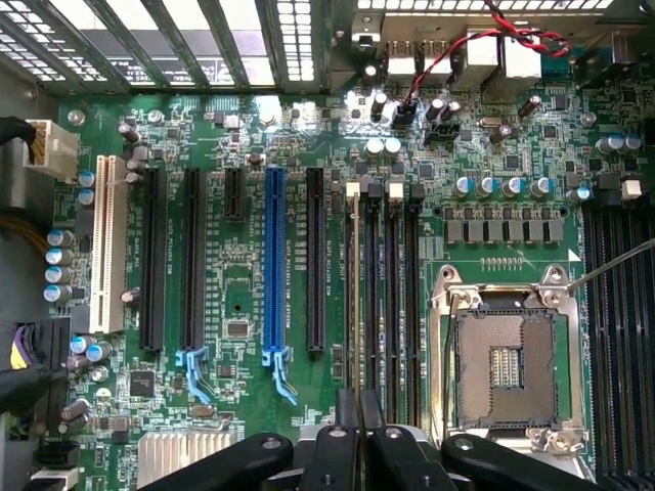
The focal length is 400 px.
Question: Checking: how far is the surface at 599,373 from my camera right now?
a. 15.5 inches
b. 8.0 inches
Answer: b

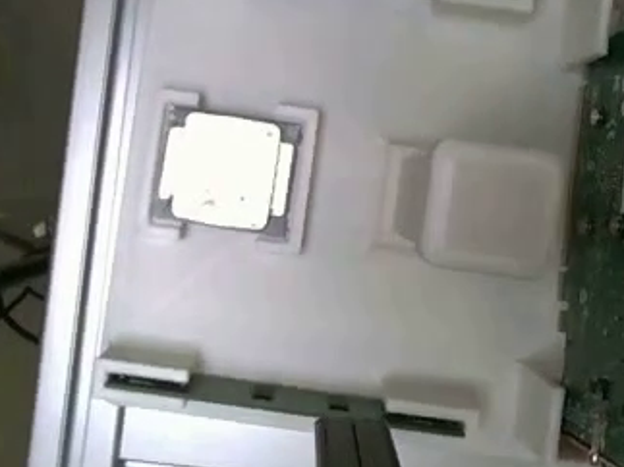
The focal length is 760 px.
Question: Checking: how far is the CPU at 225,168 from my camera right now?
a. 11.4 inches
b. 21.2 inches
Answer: a

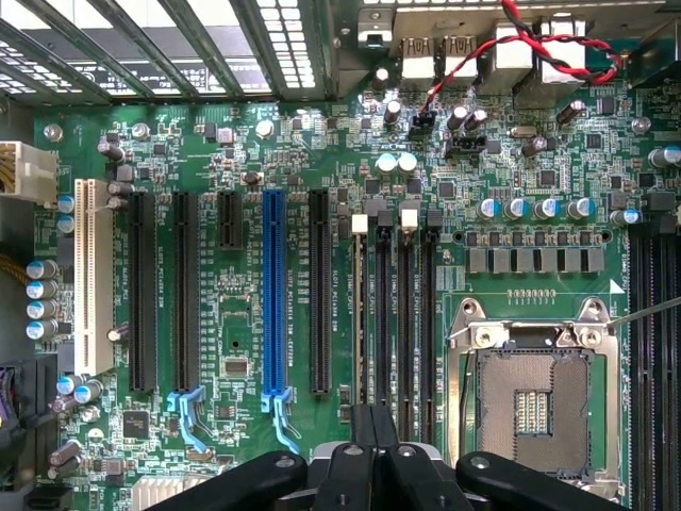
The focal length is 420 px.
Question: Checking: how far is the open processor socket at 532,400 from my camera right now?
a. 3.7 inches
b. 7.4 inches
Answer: b

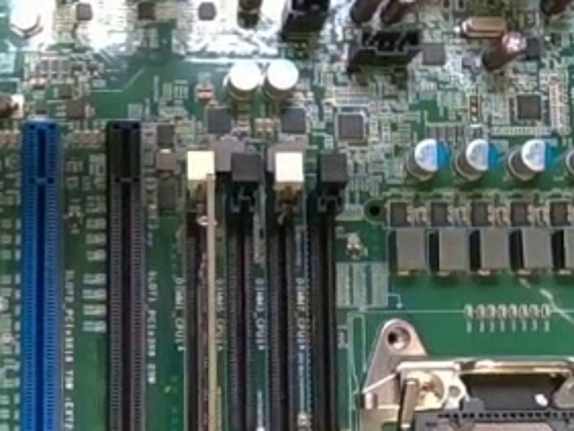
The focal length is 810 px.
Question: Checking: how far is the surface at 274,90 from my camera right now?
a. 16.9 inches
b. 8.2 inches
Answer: b

